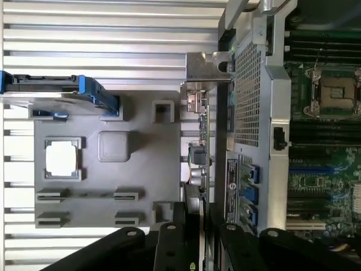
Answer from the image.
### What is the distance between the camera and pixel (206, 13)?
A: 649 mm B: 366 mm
B: 366 mm

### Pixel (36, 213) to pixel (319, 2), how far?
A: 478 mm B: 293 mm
A: 478 mm

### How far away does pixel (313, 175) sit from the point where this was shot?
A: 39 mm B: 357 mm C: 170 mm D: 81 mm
B: 357 mm

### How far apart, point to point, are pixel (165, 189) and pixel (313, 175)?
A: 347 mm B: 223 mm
B: 223 mm

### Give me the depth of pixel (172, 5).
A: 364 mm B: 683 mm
A: 364 mm

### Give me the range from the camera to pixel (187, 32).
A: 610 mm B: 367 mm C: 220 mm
B: 367 mm

